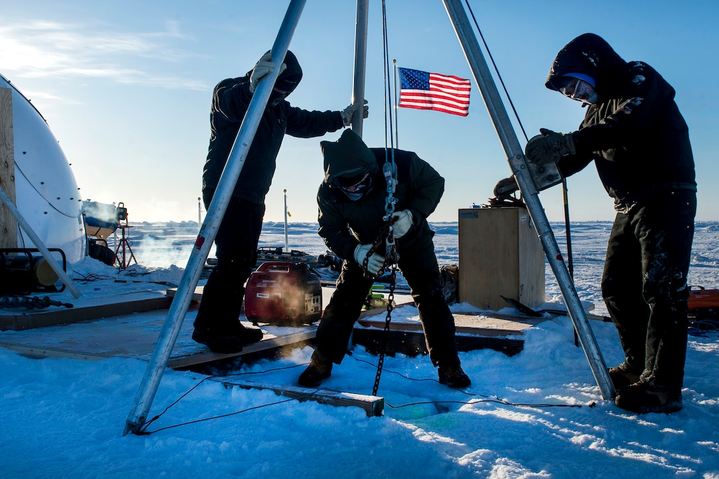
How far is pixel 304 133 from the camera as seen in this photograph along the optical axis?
13.4 feet

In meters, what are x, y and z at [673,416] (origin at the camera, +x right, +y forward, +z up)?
(1.50, 2.42, -0.84)

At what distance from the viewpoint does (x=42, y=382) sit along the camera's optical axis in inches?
115

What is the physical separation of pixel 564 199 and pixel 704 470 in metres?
1.54

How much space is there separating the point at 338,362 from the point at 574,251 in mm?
22106

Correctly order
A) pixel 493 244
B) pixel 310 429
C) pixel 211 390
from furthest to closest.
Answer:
1. pixel 493 244
2. pixel 211 390
3. pixel 310 429

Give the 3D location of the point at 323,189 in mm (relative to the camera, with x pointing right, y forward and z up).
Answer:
(-223, 3137, 310)

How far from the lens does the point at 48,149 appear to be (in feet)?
43.0

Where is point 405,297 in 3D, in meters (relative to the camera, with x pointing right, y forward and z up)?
(0.58, 6.45, -0.74)

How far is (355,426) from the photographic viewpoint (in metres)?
2.20

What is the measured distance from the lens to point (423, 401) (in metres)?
2.85

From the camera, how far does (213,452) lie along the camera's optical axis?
1.96m

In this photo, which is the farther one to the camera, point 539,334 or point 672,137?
point 539,334

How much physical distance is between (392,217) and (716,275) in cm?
1213

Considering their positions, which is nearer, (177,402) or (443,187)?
(177,402)

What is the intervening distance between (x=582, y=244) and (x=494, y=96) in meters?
26.8

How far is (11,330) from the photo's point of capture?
4.54 meters

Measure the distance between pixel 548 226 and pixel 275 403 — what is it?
1.65 meters

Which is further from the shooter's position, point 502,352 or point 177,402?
point 502,352

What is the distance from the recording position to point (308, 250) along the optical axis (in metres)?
28.9

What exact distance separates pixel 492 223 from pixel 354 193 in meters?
2.62

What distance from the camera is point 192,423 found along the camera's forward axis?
7.45 feet

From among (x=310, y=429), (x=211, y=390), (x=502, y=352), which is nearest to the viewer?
(x=310, y=429)
